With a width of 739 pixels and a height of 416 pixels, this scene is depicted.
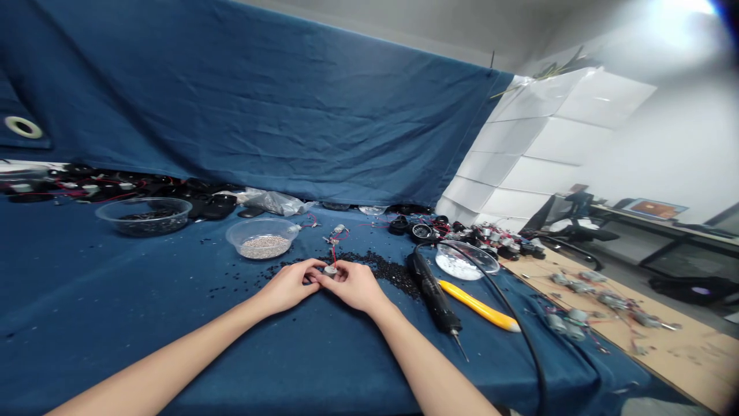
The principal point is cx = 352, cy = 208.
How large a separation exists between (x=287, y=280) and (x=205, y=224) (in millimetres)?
344

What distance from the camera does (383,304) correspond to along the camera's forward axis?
0.904 feet

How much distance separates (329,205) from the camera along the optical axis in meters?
0.72

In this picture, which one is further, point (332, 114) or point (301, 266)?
point (332, 114)

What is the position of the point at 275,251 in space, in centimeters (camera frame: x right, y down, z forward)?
(-16.7, 12.3, 40.1)

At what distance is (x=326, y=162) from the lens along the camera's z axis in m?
0.64

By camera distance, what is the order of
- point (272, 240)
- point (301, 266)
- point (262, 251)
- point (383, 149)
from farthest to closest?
point (383, 149), point (272, 240), point (262, 251), point (301, 266)

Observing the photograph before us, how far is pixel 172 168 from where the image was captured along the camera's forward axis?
23.35 inches

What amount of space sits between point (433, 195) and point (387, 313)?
627 millimetres

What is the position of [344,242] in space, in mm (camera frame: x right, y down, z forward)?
(-22, 122, 501)

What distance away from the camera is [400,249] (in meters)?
0.52

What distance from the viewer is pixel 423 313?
32.6 centimetres

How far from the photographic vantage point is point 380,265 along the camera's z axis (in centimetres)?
43.3

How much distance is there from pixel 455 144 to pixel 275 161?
0.63m

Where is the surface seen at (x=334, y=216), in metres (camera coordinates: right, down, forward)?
(-0.064, 0.035, 0.663)

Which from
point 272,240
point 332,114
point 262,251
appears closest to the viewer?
point 262,251

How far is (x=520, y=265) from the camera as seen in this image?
532 mm

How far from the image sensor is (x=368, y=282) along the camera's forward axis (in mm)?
302

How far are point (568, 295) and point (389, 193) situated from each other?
0.57 meters

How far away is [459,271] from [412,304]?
186 millimetres

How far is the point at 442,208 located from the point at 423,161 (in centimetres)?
32.4

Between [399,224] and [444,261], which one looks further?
[399,224]

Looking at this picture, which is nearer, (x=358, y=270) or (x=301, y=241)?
(x=358, y=270)
